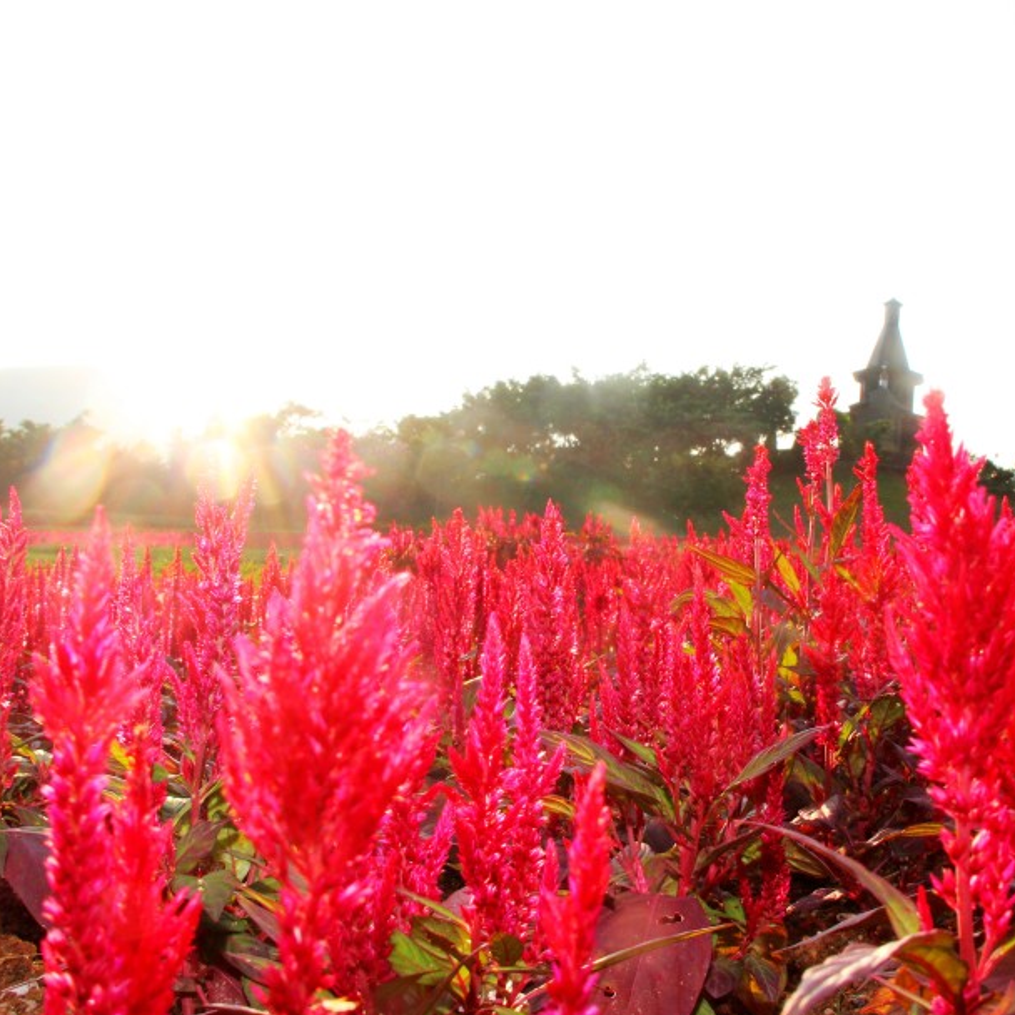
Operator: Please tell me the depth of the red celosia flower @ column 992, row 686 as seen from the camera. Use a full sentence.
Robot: Measured from the camera, the red celosia flower @ column 992, row 686 is 50.0 cm away.
